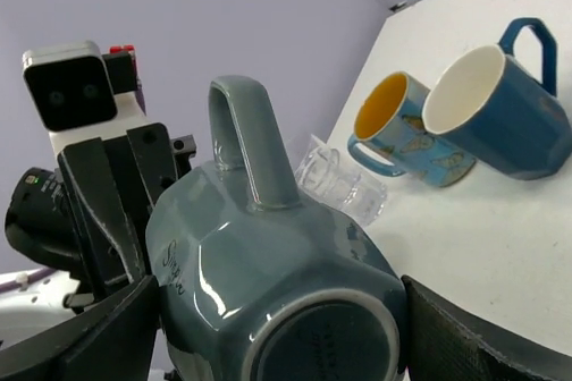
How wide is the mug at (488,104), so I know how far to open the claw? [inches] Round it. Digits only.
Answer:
4
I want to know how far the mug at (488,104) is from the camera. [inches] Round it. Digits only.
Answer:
13
